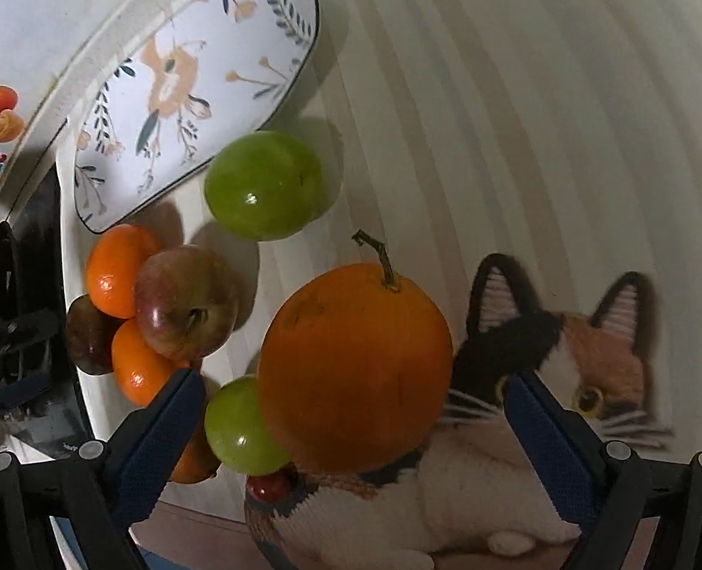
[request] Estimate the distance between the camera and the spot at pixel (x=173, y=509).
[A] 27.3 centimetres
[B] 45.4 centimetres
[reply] A
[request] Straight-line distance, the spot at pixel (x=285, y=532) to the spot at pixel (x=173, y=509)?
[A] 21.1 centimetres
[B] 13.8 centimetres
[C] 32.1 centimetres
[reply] B
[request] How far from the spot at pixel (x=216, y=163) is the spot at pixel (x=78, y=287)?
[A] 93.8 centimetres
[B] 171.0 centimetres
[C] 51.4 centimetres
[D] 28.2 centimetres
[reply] D
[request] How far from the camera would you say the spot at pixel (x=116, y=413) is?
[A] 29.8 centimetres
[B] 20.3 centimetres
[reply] A
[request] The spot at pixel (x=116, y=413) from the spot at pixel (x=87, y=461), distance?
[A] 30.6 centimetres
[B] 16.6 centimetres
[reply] A
